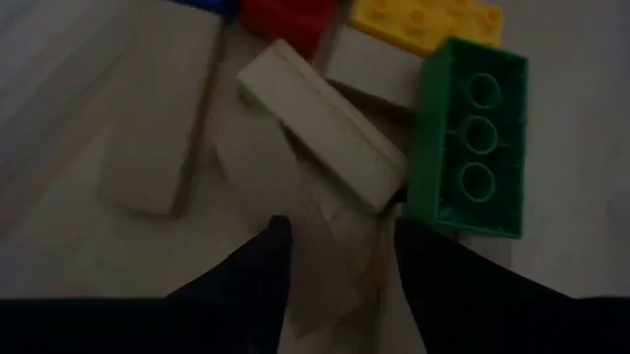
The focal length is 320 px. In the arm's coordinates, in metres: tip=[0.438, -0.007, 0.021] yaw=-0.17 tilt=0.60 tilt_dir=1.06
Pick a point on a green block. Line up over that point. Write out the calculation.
Green block: pixel (465, 197)
Going straight down, the gripper lands at: (335, 236)
Offset right in the picture: about 0.032 m
Offset up in the picture: about 0.011 m
Picture right, in the arm's axes = (cos(yaw), sin(yaw)) = (cos(-0.17), sin(-0.17)) = (0.986, -0.169)
Picture up, in the arm's axes = (-sin(yaw), cos(yaw)) = (0.169, 0.986)
Move = offset right * picture right + offset up * picture up = 0.032 * (0.986, -0.169) + 0.011 * (0.169, 0.986) = (0.033, 0.005) m
Target = tip + move = (0.438, -0.007) + (0.033, 0.005) = (0.471, -0.002) m
Length of the move = sqrt(0.033^2 + 0.005^2) = 0.033 m
Lined up before the move (within 0.02 m)? 0.033 >= 0.02, so no
